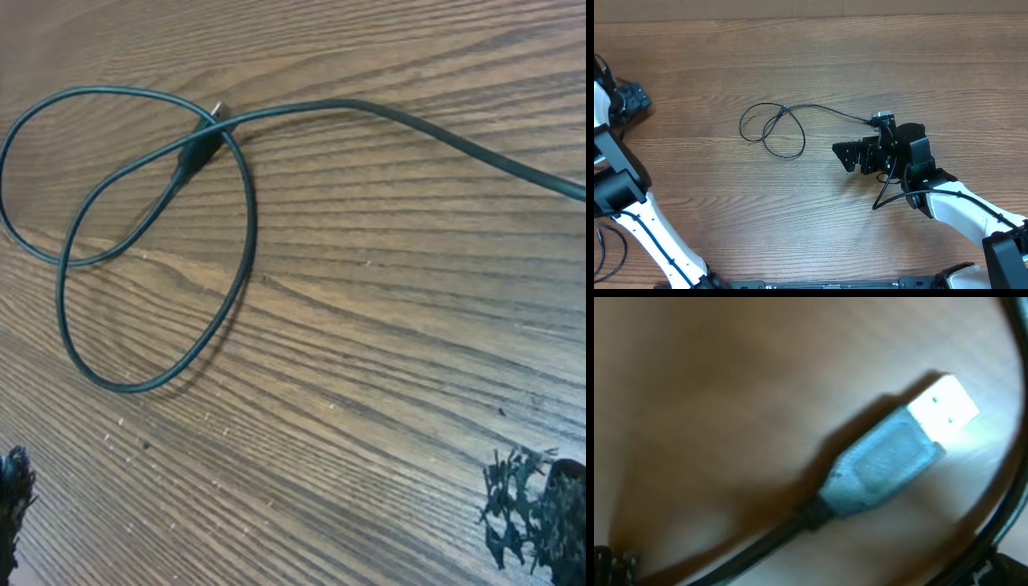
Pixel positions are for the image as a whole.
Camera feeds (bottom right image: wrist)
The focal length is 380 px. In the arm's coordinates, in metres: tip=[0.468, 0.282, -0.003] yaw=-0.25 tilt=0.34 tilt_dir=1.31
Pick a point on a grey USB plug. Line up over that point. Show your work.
Grey USB plug: at (894, 459)
Where the gripper would land: (797, 563)
Gap right in the image ≈ 0.023 m
Gap up in the image ≈ 0.028 m
Image right, in the arm's axes = (cos(yaw), sin(yaw)) = (cos(-0.25), sin(-0.25)) = (0.969, -0.247)
Image up, in the arm's axes = (-sin(yaw), cos(yaw)) = (0.247, 0.969)
Move = gap right * image right + gap up * image up = 0.023 * (0.969, -0.247) + 0.028 * (0.247, 0.969) = (0.029, 0.021) m
Target = tip + move = (0.468, 0.282) + (0.029, 0.021) = (0.497, 0.303) m
Distance to move = sqrt(0.029^2 + 0.021^2) = 0.036 m
Lined up to begin with (within 0.02 m)? 0.036 >= 0.02, so no
